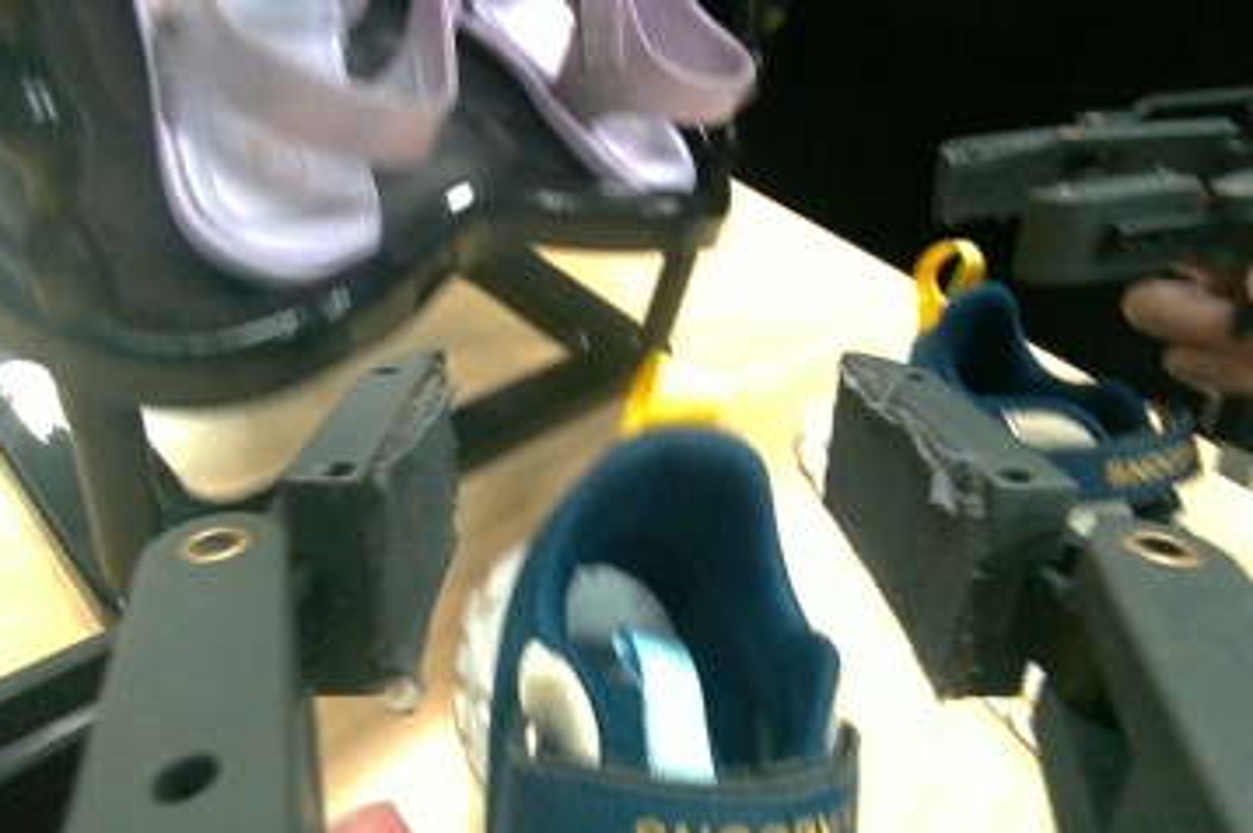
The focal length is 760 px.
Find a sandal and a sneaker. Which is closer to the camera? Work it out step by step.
Sandal: at (278, 131), depth ≈ 16.7 cm
Sneaker: at (1118, 442), depth ≈ 24.9 cm
Comparison: 16.7 < 24.9
Closer to the camera: sandal
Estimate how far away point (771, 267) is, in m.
0.52
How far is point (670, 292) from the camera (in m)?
0.36
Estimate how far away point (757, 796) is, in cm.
12.5
